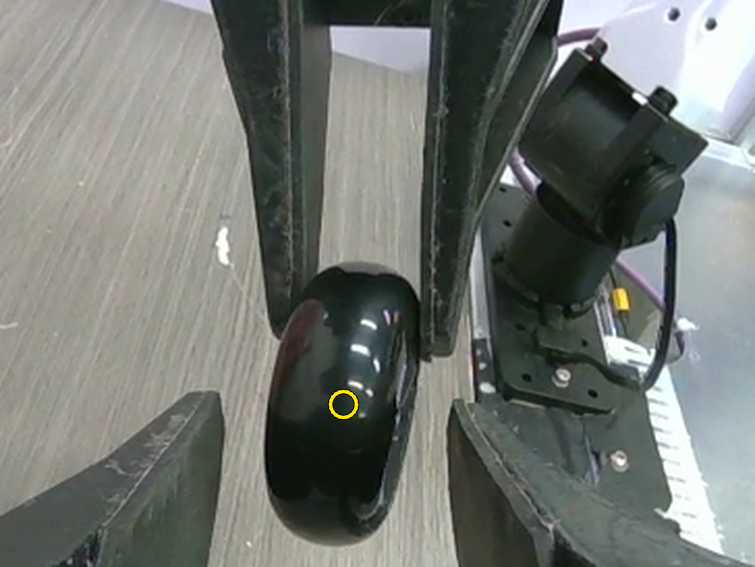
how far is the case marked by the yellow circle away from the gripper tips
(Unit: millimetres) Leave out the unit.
27
